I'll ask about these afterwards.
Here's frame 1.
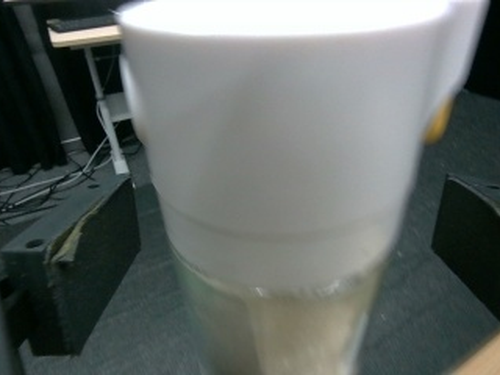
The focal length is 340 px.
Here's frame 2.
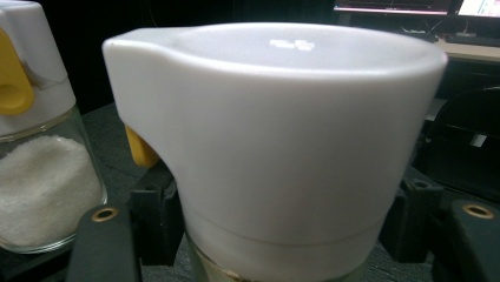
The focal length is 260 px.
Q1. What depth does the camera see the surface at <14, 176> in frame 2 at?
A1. It's 0.113 metres away.

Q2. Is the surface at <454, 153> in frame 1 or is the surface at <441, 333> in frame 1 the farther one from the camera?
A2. The surface at <454, 153> in frame 1 is the more distant one.

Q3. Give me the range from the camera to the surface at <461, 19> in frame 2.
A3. The depth is 1.306 metres.

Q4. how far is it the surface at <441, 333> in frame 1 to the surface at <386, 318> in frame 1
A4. Estimated: 0.049 metres.

